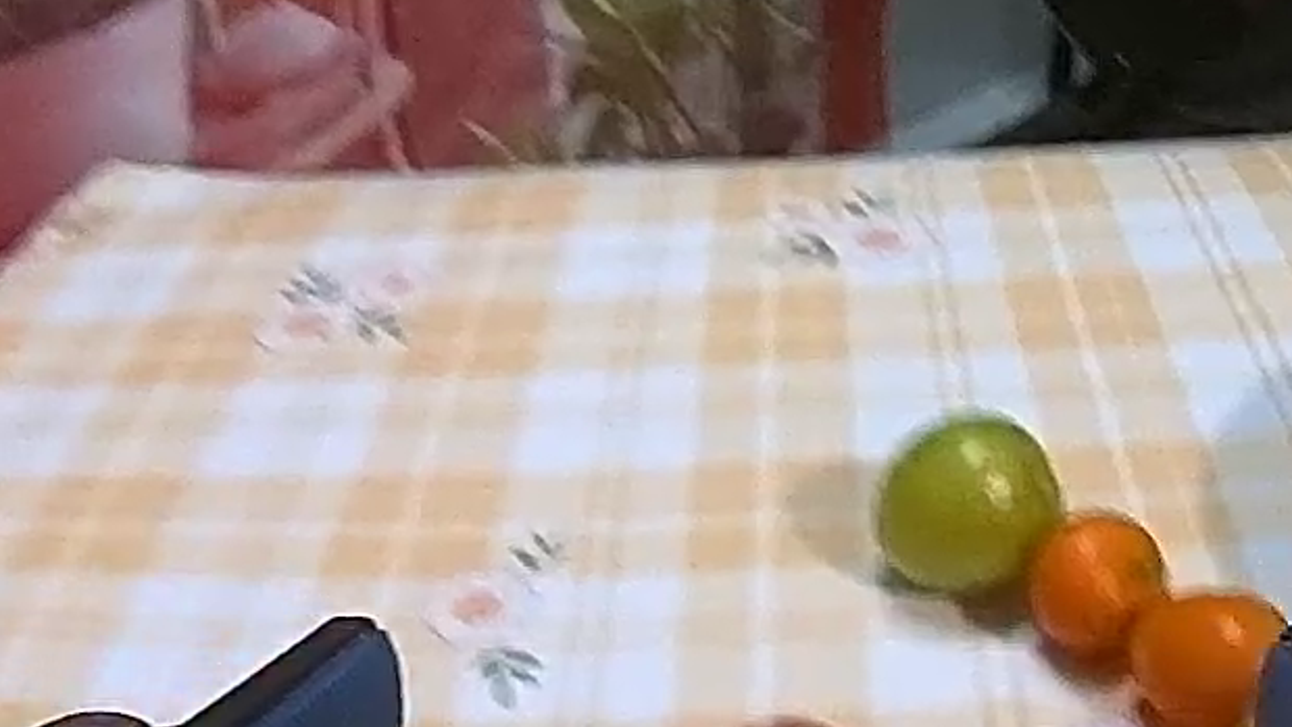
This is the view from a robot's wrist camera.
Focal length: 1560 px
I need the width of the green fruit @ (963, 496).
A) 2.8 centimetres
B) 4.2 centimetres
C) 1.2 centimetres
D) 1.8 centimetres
B
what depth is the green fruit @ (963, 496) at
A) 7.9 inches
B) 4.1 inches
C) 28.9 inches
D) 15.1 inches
D
